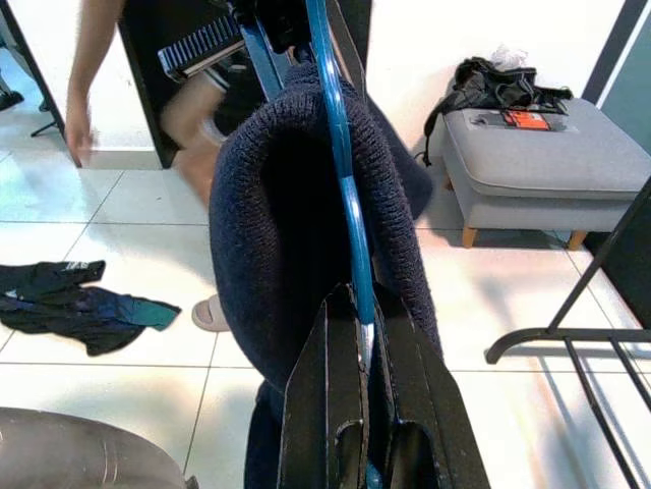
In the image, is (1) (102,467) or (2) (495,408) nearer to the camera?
(1) (102,467)

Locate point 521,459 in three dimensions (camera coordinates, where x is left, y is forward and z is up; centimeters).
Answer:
(-39.9, 83.0, -44.3)

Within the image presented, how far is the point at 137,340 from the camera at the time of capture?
0.997 m

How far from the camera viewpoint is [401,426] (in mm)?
65

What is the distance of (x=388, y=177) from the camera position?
8.7 cm

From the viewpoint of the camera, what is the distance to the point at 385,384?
7.1 centimetres

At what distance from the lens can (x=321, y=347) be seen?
0.250ft

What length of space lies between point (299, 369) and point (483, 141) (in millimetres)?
1120

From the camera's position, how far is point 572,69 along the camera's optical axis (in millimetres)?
1261

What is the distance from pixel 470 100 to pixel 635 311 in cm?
71.6

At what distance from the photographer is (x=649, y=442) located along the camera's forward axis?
846 mm

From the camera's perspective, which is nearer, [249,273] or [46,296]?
[249,273]

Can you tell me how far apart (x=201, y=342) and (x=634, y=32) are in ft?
4.883

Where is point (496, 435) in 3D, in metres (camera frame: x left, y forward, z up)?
(-0.362, 0.859, -0.407)

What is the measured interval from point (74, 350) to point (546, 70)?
60.48 inches

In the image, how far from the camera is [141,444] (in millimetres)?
377
